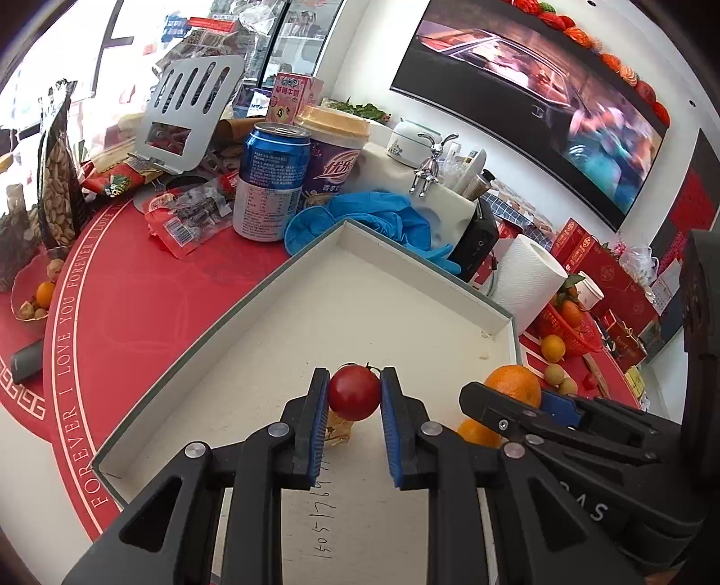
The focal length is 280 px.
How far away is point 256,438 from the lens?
0.229 ft

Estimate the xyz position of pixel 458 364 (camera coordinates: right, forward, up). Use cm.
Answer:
(9.3, 22.8, -5.1)

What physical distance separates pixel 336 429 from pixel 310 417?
0.176 ft

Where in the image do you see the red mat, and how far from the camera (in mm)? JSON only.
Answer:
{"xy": [135, 288], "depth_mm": 171}

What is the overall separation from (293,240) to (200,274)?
96 mm

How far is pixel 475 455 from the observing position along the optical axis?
0.222 feet

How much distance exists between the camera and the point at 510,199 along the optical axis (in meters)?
1.348

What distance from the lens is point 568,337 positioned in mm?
276

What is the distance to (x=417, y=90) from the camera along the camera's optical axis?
4.417 feet

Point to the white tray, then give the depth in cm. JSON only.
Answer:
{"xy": [288, 279], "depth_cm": 21.2}

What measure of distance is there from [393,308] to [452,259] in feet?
0.406

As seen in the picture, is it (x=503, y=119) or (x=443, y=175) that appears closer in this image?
(x=443, y=175)

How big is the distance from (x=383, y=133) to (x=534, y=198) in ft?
5.746

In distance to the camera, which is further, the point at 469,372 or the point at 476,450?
the point at 469,372

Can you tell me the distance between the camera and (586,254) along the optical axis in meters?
1.049

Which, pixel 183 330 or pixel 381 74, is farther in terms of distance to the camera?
pixel 381 74

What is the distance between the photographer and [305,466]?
6.4 cm

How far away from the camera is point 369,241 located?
0.900ft

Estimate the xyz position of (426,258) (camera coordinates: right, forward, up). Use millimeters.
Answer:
(74, 267, 48)
